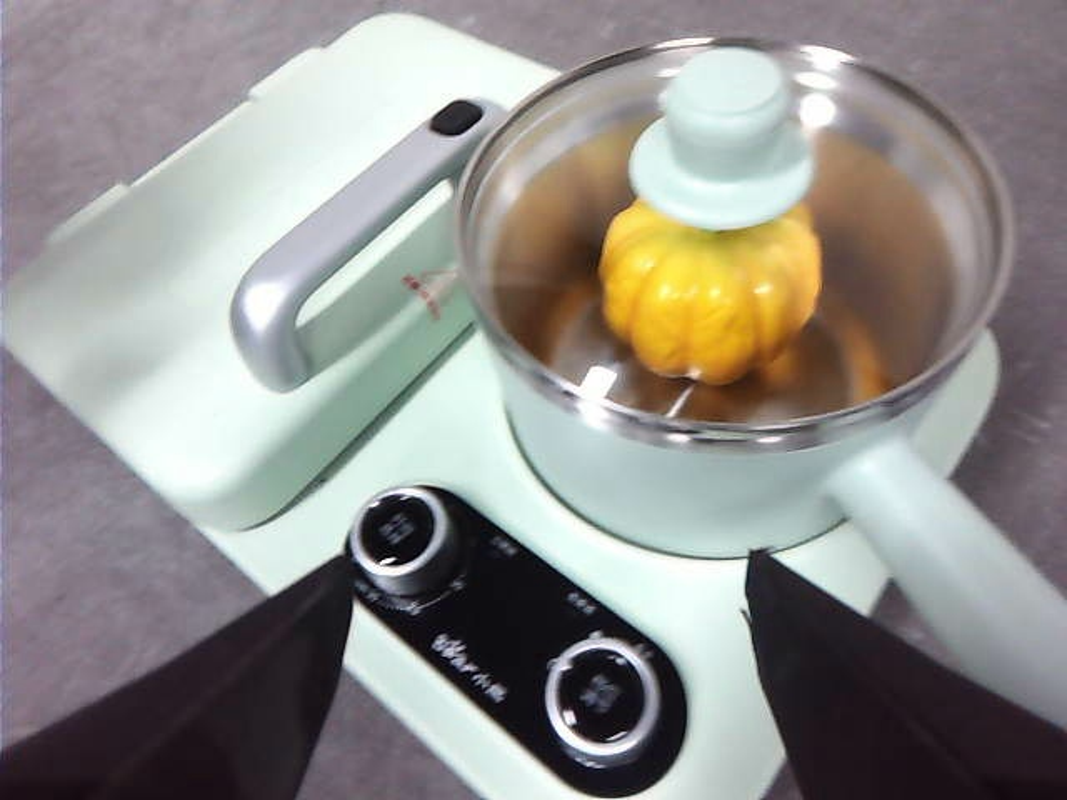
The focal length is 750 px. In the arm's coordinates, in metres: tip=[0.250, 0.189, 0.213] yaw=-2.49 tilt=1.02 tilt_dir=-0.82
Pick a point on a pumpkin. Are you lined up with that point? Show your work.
Pumpkin: pixel (707, 300)
Where the gripper would land if lowered straight down: (611, 744)
Gap right in the picture ≈ 0.042 m
Gap up in the picture ≈ 0.133 m
Picture right, in the arm's axes = (cos(yaw), sin(yaw)) = (cos(-2.49), sin(-2.49)) = (-0.795, -0.606)
Picture up, in the arm's axes = (-sin(yaw), cos(yaw)) = (0.606, -0.795)
Move = gap right × picture right + gap up × picture up = 0.042 × (-0.795, -0.606) + 0.133 × (0.606, -0.795) = (0.047, -0.131) m
Goal = tip + move = (0.250, 0.189) + (0.047, -0.131) = (0.297, 0.058) m
Distance to move = √(0.047² + (-0.131)²) = 0.139 m
Lined up (within 0.02 m)? 0.139 ≥ 0.02, so no
